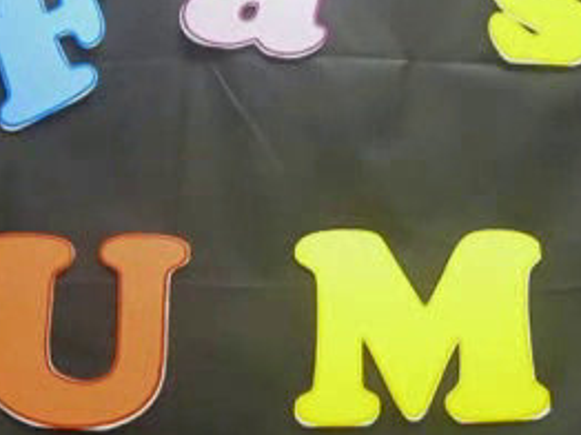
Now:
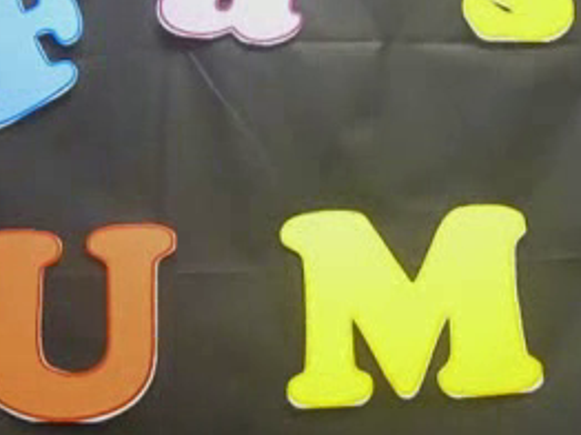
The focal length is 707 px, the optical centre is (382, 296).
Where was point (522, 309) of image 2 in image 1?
[532, 336]
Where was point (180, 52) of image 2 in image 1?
[202, 60]
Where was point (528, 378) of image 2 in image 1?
[535, 406]
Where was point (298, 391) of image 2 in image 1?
[304, 409]
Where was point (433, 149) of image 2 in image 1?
[452, 171]
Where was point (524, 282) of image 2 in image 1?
[535, 310]
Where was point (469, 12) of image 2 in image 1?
[494, 32]
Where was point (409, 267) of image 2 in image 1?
[421, 289]
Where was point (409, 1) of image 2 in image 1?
[434, 18]
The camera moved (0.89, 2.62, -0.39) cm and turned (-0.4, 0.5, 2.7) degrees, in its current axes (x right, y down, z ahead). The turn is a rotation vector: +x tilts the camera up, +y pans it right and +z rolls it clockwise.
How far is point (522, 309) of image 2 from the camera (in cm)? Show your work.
In image 1: (532, 336)
Lens distortion: too large to triangulate
Depth ≈ 95.8 cm
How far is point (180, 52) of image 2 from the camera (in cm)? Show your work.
In image 1: (202, 60)
Lens distortion: too large to triangulate
Depth ≈ 98.9 cm
